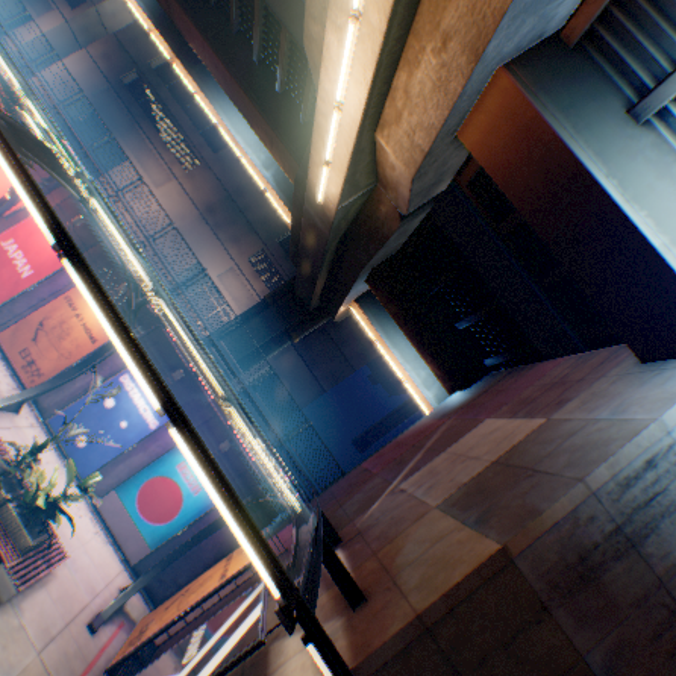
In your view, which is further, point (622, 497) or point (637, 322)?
point (637, 322)

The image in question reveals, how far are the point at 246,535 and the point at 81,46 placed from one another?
184 ft

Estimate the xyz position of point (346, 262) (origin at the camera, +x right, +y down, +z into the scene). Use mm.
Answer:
(239, -2982, 19102)

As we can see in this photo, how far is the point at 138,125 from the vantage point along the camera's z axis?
41.4m

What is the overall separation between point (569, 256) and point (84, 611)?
15190mm

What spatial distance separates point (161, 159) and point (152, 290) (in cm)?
3807

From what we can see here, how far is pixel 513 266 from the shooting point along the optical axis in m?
16.3

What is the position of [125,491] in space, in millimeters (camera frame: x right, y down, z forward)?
(-7890, 5636, 17389)

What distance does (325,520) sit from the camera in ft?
38.4

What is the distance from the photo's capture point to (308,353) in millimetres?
40030

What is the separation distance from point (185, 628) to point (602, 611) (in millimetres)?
10717

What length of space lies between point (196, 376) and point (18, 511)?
7.17m

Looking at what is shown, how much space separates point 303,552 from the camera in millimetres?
6653

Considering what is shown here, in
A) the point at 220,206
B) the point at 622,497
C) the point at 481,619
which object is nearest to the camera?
the point at 481,619

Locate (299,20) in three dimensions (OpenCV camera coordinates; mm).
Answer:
(-1439, -11352, 16856)

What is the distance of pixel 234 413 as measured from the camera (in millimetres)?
8255

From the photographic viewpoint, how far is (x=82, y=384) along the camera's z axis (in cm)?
1791

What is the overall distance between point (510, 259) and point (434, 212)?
9.47 feet

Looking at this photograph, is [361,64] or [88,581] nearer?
[361,64]

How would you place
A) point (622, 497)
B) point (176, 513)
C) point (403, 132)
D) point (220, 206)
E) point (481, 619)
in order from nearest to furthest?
point (481, 619)
point (622, 497)
point (403, 132)
point (176, 513)
point (220, 206)

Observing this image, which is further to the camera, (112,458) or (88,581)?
(112,458)

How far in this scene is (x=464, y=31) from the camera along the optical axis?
740 centimetres

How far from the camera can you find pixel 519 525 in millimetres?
7269
